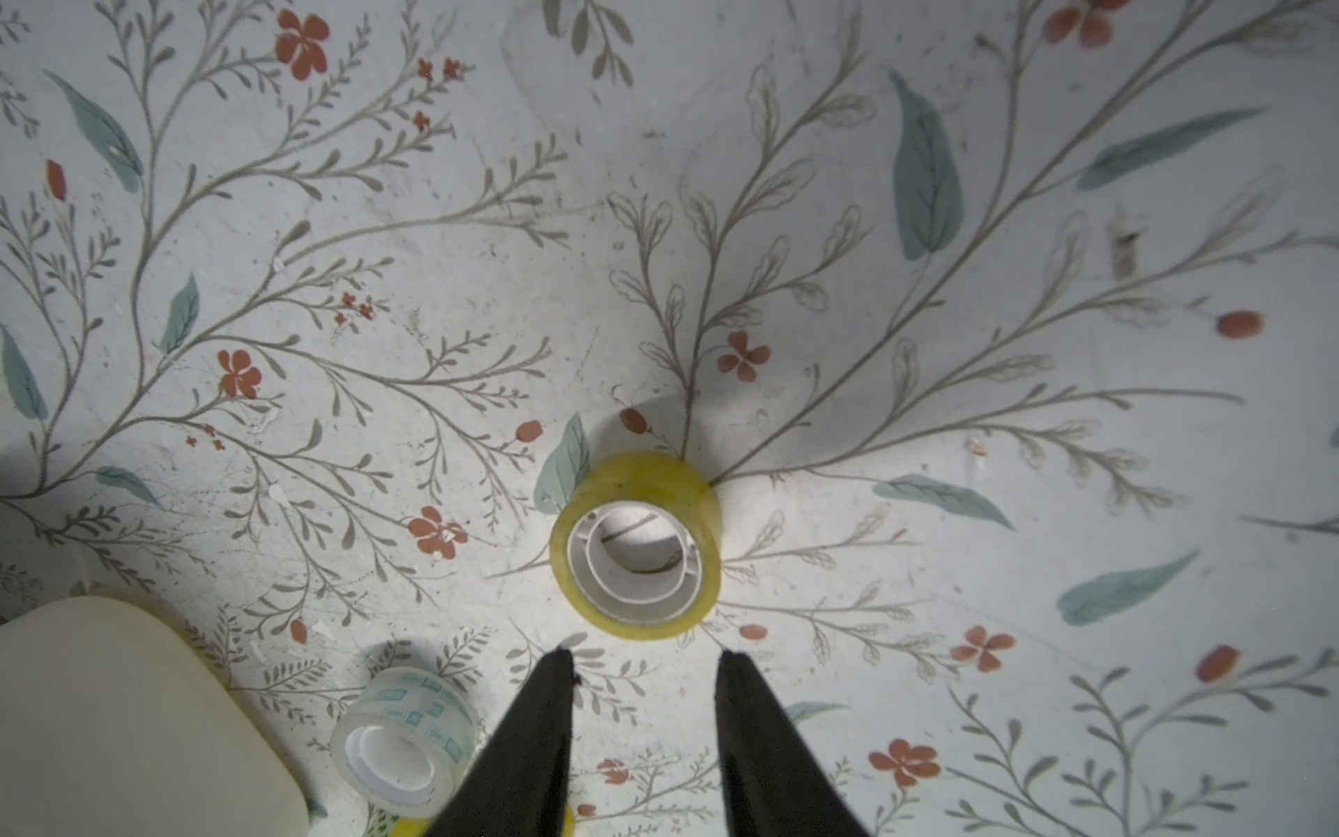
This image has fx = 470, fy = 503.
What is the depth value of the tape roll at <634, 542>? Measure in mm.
141 millimeters.
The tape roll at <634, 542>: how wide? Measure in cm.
4.4 centimeters.
